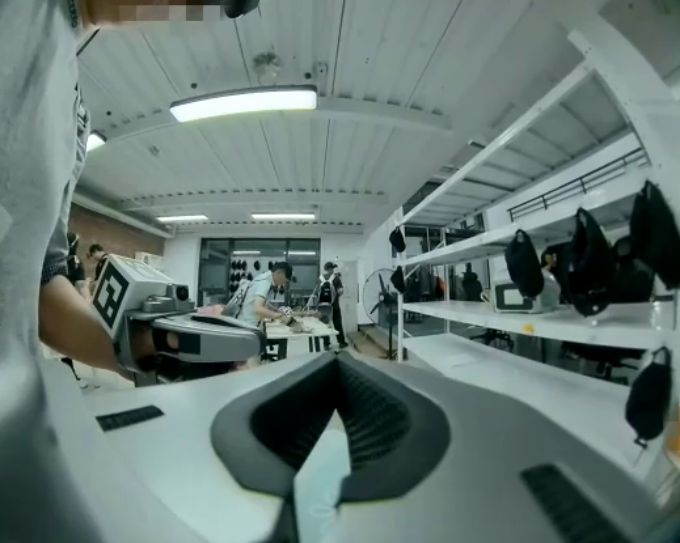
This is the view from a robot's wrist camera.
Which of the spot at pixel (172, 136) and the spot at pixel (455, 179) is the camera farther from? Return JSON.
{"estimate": "spot at pixel (172, 136)"}
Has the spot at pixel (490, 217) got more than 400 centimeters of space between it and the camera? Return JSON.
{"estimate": true}
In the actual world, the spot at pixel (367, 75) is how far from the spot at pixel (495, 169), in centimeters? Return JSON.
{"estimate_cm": 126.4}
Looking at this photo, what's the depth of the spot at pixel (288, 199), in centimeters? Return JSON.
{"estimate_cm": 326.0}
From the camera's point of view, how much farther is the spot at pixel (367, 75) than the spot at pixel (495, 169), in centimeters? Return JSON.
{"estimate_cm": 28.4}
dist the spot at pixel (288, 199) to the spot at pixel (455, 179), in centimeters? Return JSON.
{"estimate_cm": 283.1}
